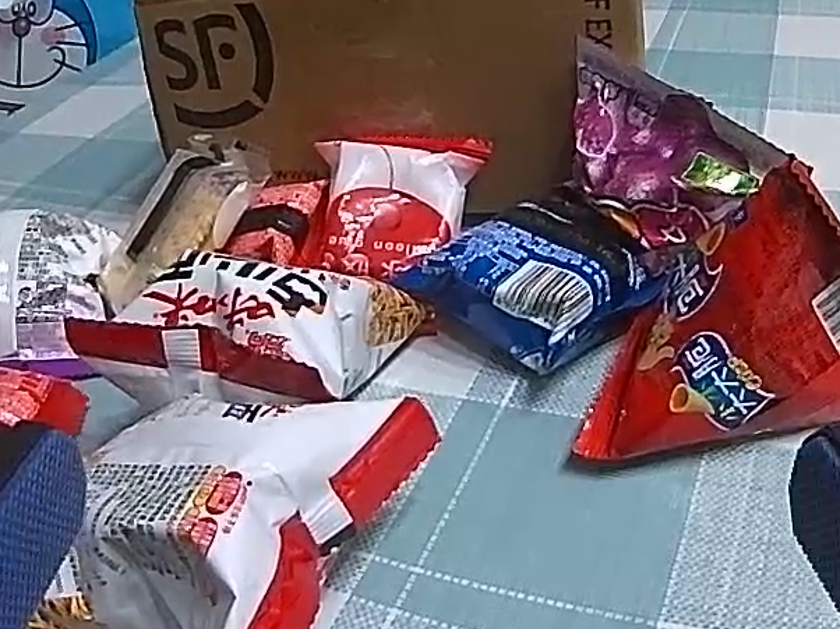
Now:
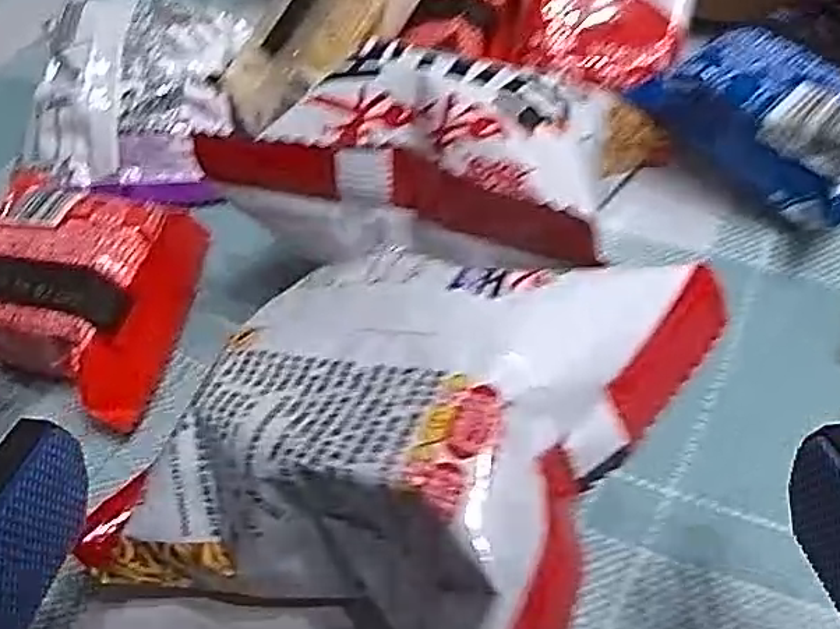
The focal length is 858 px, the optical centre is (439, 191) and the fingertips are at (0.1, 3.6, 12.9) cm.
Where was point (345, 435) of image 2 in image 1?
[150, 506]
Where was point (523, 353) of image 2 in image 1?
[264, 453]
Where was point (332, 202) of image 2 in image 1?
[162, 368]
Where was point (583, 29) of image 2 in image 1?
[369, 231]
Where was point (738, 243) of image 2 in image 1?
[488, 389]
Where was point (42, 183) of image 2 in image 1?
out of view
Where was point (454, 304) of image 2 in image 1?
[225, 426]
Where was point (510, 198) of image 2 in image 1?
[277, 360]
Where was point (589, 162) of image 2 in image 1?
[351, 333]
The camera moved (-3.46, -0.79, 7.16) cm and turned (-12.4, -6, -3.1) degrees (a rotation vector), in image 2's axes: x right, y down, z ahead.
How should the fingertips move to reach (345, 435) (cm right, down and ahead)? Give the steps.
In image 1: (150, 506)
Lens distortion: too large to triangulate
Depth ≈ 12.3 cm
Right of the camera = (x - centre x) * depth / focal length = (345 - 439) * 12.3 / 858 = -1.3 cm
Down from the camera = (y - centre y) * depth / focal length = (435 - 191) * 12.3 / 858 = 3.5 cm
Offset = (right, down, depth) - fingertips = (-1.3, 3.5, 12.3) - (0.1, 3.6, 12.9) = (-1.4, -0.1, -0.6) cm
Between the fingers? yes
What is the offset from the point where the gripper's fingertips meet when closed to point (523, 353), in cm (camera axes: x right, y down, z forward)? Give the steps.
In image 1: (264, 453)
Lens distortion: too large to triangulate
Depth ≈ 12.9 cm
Right of the camera = (x - centre x) * depth / focal length = (523 - 439) * 12.9 / 858 = 1.3 cm
Down from the camera = (y - centre y) * depth / focal length = (353 - 191) * 12.9 / 858 = 2.4 cm
Offset = (right, down, depth) - fingertips = (1.3, 2.4, 12.9) - (0.1, 3.6, 12.9) = (1.2, -1.2, 0.0) cm
Between the fingers? maybe
